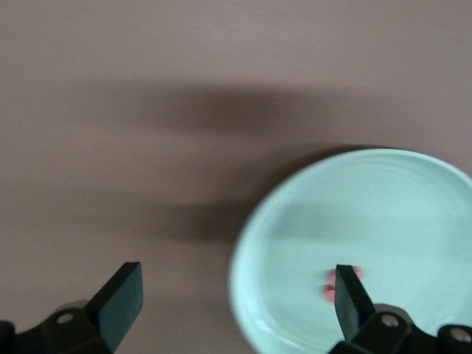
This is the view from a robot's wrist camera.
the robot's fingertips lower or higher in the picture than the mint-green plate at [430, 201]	Lower
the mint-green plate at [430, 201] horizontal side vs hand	Right
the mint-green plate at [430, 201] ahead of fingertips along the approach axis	8 centimeters
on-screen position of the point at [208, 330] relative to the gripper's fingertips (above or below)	Below
